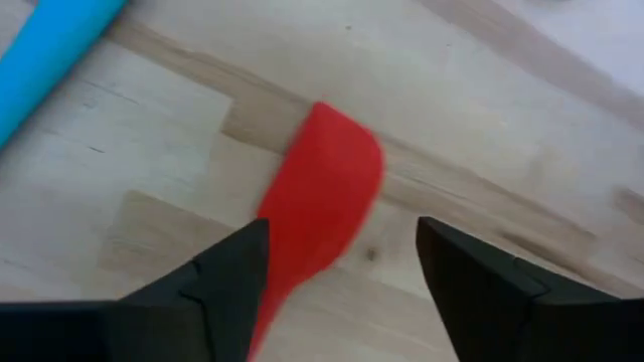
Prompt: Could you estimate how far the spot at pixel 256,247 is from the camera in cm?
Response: About 8.8 cm

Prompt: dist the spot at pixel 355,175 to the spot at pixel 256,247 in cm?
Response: About 5.6 cm

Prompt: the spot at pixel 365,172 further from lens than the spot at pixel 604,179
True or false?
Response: False

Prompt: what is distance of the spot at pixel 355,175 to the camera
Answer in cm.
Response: About 13.0 cm

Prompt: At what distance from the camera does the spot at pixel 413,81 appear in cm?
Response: About 13.7 cm

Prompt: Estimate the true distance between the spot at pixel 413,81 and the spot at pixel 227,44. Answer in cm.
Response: About 7.5 cm

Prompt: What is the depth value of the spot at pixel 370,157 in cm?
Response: About 13.0 cm

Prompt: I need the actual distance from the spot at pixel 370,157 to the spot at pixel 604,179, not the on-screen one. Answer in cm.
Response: About 12.0 cm

